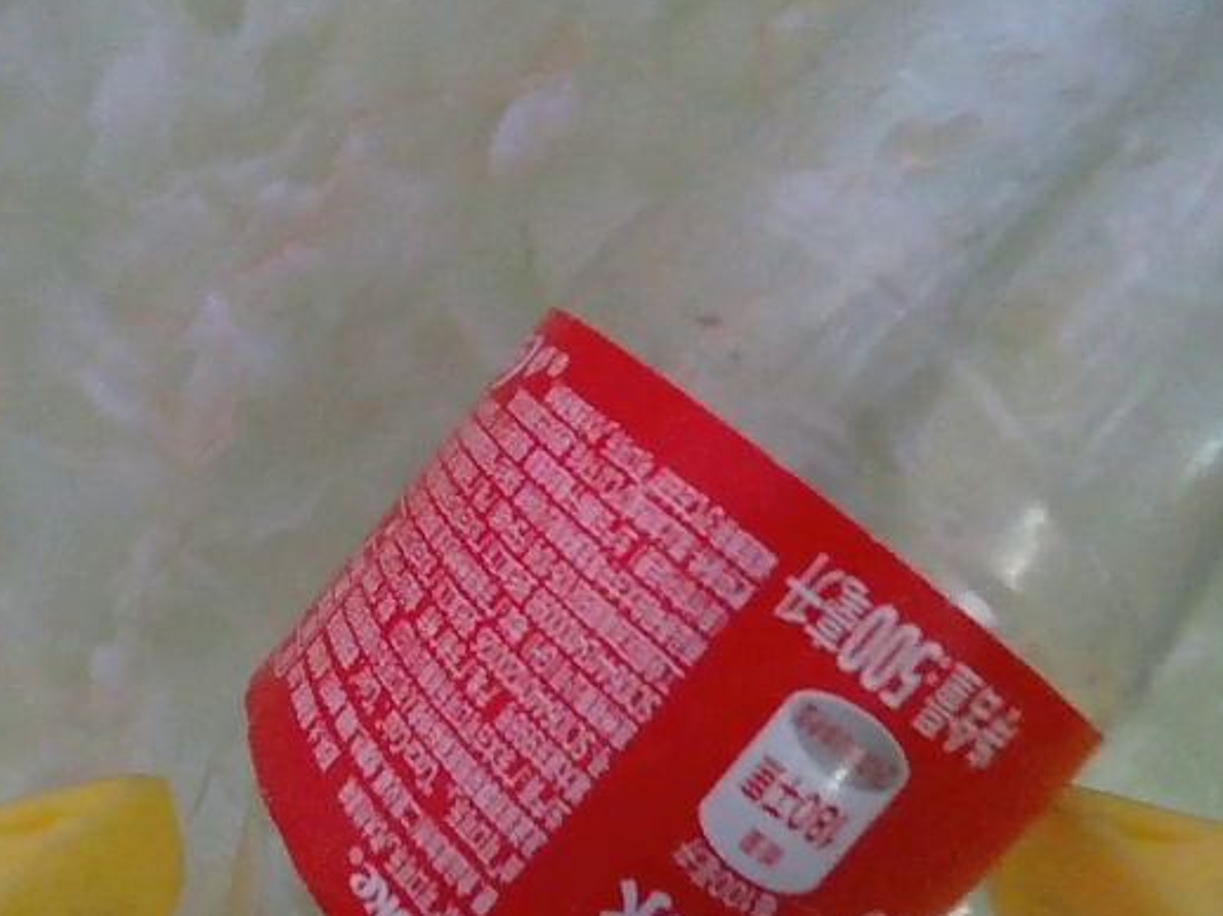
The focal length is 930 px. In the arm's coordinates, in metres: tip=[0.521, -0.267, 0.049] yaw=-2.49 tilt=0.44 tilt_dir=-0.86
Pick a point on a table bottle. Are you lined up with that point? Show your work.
Table bottle: pixel (690, 761)
Spot straight below the gripper: (582, 766)
Gap right in the picture ≈ 0.008 m
Gap up in the picture ≈ 0.013 m
Picture right, in the arm's axes = (cos(yaw), sin(yaw)) = (cos(-2.49), sin(-2.49)) = (-0.795, -0.606)
Picture up, in the arm's axes = (-sin(yaw), cos(yaw)) = (0.606, -0.795)
Move = gap right × picture right + gap up × picture up = 0.008 × (-0.795, -0.606) + 0.013 × (0.606, -0.795) = (0.002, -0.015) m
Target = tip + move = (0.521, -0.267) + (0.002, -0.015) = (0.523, -0.282) m
Distance to move = √(0.002² + (-0.015)²) = 0.015 m
Lined up (within 0.02 m)? 0.015 < 0.02, so yes
